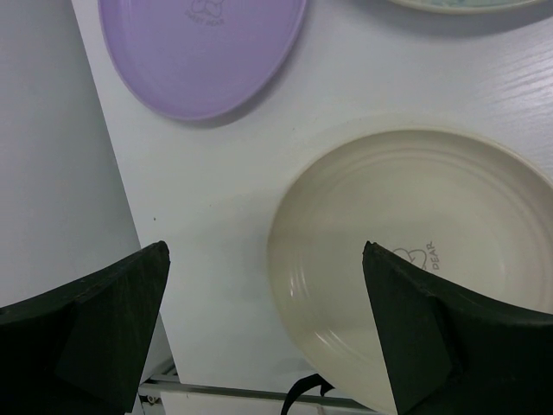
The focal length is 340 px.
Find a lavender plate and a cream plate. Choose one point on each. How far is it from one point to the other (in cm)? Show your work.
Lavender plate: at (193, 58), depth ≈ 28.4 cm
Cream plate: at (450, 201), depth ≈ 21.6 cm
Offset across the image ≈ 21.9 cm
Depth offset = 28.4 − 21.6 = 6.8 cm
Distance = √(offset across the image² + depth offset²) = √(21.9² + 6.8²) = 22.9 cm
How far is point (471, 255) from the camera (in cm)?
21.6
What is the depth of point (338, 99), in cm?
23.7
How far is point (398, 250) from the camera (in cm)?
23.7
